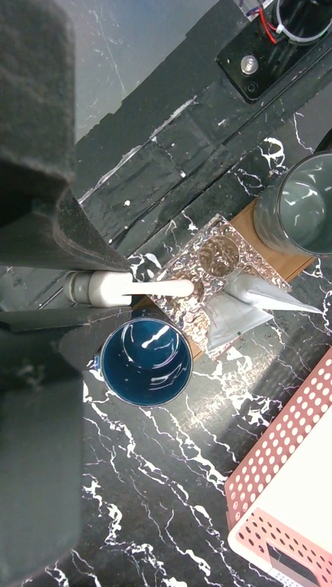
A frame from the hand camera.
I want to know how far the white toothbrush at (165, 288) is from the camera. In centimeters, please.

14.7 centimeters

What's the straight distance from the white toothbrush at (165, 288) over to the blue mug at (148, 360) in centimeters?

23.3 centimeters

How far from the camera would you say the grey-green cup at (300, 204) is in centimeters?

33.9 centimeters

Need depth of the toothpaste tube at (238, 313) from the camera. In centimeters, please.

22.2 centimeters

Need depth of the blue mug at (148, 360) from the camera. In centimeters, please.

36.4 centimeters

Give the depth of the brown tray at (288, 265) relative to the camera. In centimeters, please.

35.4 centimeters

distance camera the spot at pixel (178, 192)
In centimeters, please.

37.9 centimeters

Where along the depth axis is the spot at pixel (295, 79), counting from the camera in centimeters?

35.9 centimeters

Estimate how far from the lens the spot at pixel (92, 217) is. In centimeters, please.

38.1 centimeters

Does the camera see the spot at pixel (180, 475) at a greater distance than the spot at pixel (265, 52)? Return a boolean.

True

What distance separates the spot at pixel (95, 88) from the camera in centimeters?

35.9 centimeters

